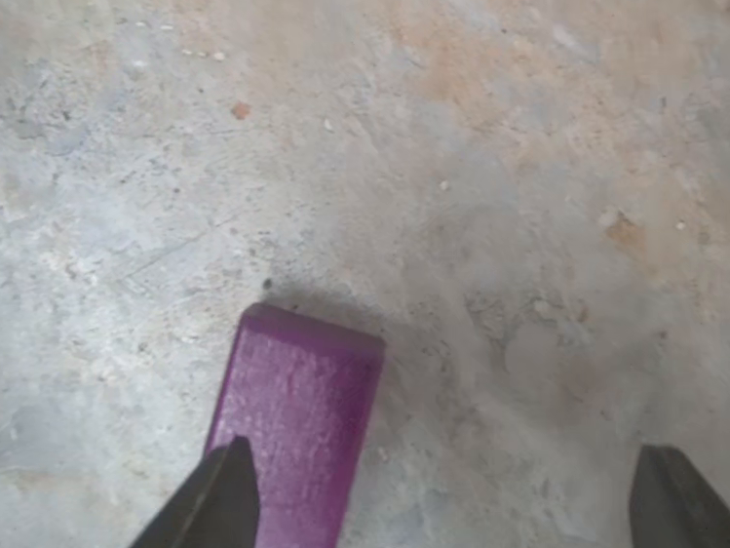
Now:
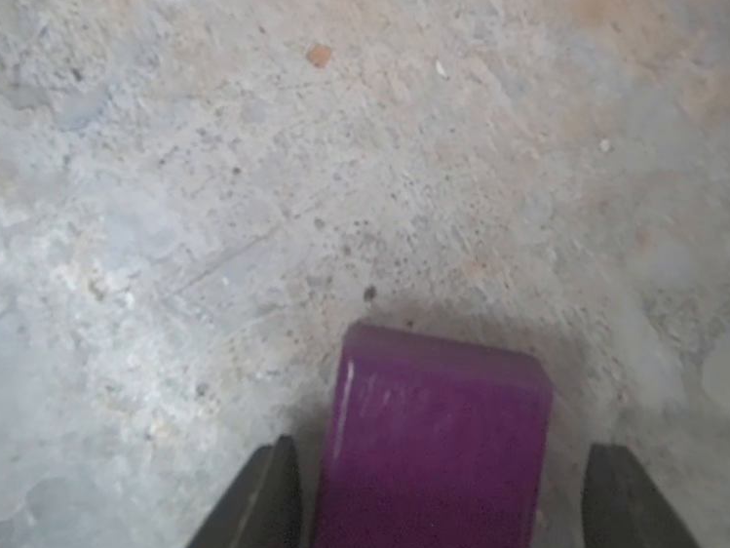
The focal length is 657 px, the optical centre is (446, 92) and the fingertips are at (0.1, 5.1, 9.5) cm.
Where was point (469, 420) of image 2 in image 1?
[332, 379]
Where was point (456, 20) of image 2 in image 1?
[341, 90]
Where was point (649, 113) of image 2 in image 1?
[477, 164]
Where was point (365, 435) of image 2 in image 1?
[257, 386]
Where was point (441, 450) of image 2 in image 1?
[310, 399]
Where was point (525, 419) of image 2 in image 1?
[370, 379]
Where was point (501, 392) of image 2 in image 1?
[357, 360]
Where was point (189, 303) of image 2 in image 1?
[137, 284]
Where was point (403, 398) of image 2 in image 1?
[285, 361]
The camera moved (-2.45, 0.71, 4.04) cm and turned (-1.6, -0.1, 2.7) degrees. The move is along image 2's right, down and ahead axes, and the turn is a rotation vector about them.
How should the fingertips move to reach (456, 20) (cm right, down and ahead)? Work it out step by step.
In image 1: (341, 90)
Lens distortion: small
Without the rotation = (341, 90) rotated by (1.6, 0.1, -2.7) degrees = (342, 77)
Disparity in x = 342 - 456 = -114 px
Pixels from centre = 342 - 446 = -104 px
Depth = (focal length * move right - pixels from centre * move ahead) / disparity = (657 * (-2.45) - (-104) * 4.04) / (-114) = (-1609.65 - (-420.16)) / (-114) = -1189.49 / (-114) = 10.4 cm
Right of the camera = (x - centre x) * depth / focal length = (456 - 446) * 10.4 / 657 = 0.2 cm
Down from the camera = (y - centre y) * depth / focal length = (20 - 92) * 10.4 / 657 = -1.1 cm
Offset = (right, down, depth) - fingertips = (0.2, -1.1, 10.4) - (0.1, 5.1, 9.5) = (0.1, -6.2, 0.9) cm
Between the fingers? no
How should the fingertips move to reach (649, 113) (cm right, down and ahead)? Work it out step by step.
In image 1: (477, 164)
Lens distortion: small
Without the rotation = (477, 164) rotated by (1.6, 0.1, -2.7) degrees = (481, 144)
Disparity in x = 481 - 649 = -168 px
Pixels from centre = 481 - 446 = 35 px
Depth = (focal length * move right - pixels from centre * move ahead) / disparity = (657 * (-2.45) - 35 * 4.04) / (-168) = (-1609.65 - 141.4) / (-168) = -1751.05 / (-168) = 10.4 cm
Right of the camera = (x - centre x) * depth / focal length = (649 - 446) * 10.4 / 657 = 3.2 cm
Down from the camera = (y - centre y) * depth / focal length = (113 - 92) * 10.4 / 657 = 0.3 cm
Offset = (right, down, depth) - fingertips = (3.2, 0.3, 10.4) - (0.1, 5.1, 9.5) = (3.1, -4.8, 0.9) cm
Between the fingers? no
